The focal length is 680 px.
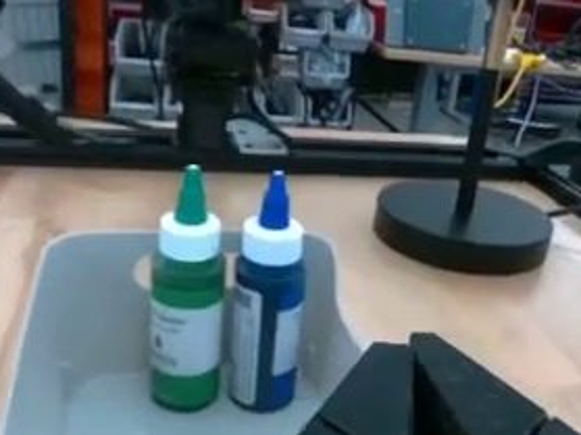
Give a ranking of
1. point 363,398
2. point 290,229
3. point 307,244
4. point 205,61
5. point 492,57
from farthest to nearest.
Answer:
point 205,61 > point 492,57 > point 307,244 > point 290,229 > point 363,398

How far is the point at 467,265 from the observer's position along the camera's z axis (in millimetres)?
514

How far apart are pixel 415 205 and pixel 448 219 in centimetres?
3.6

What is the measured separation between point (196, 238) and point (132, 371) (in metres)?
0.095

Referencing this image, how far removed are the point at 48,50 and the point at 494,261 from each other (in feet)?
7.903

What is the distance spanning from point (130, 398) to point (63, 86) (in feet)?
8.035

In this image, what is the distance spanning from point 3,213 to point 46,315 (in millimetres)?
278

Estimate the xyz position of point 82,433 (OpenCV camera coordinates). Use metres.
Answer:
(-0.095, 0.100, 0.317)

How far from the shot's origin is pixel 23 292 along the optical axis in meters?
0.437

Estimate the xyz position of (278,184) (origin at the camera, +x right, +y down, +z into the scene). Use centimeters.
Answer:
(-0.5, -1.5, 30.6)

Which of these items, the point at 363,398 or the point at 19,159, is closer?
the point at 363,398

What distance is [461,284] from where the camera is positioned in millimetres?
497

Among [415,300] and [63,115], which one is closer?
[415,300]

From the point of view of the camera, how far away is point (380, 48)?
2.256 metres

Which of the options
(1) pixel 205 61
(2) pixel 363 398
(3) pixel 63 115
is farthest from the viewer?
(3) pixel 63 115

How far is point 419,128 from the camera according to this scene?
2.756 meters

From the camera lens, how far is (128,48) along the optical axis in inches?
86.59

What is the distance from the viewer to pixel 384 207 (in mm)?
560

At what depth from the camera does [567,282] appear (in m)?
0.516

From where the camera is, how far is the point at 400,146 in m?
0.775

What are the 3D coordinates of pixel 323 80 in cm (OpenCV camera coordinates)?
(11.6, -45.5, 227.0)

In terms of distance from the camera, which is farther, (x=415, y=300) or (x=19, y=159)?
(x=19, y=159)

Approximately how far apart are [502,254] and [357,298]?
130 millimetres
